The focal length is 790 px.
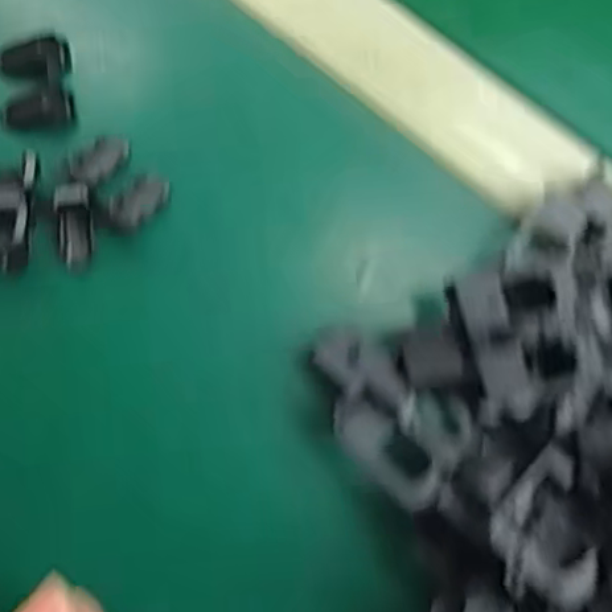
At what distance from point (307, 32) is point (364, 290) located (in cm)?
11.4

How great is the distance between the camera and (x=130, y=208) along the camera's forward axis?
292 millimetres

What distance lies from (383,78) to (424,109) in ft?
0.069

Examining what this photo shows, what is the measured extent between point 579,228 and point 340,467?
0.121 metres

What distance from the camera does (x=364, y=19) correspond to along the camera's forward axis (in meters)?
0.320

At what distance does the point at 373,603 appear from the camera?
294 mm

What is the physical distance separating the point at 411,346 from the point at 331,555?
79 millimetres

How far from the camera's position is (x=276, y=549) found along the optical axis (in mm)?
310

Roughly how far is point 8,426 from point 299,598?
13.5 cm

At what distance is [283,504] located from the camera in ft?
1.038

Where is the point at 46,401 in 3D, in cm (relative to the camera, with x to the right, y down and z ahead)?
(-11.3, 4.1, 34.2)

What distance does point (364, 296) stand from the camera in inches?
14.00

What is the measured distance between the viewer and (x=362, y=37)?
1.055ft

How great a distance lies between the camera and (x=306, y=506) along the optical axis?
0.308 m

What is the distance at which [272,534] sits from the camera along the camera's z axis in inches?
12.29

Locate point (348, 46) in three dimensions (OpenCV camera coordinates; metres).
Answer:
(0.018, -0.108, 0.321)

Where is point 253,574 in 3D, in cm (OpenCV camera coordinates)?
(-2.1, 9.5, 30.9)
